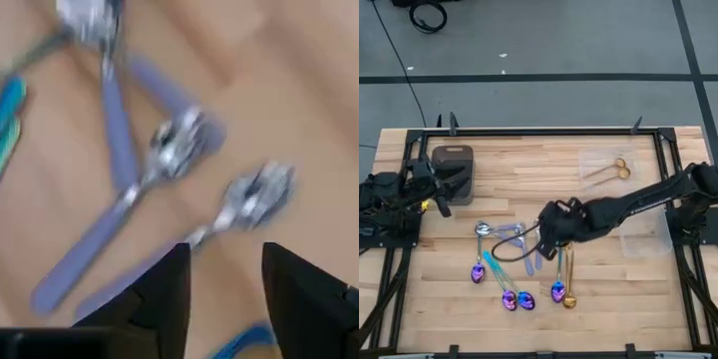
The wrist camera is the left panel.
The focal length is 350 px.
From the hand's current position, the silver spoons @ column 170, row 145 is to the left.
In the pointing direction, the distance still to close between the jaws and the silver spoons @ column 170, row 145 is 13 cm.
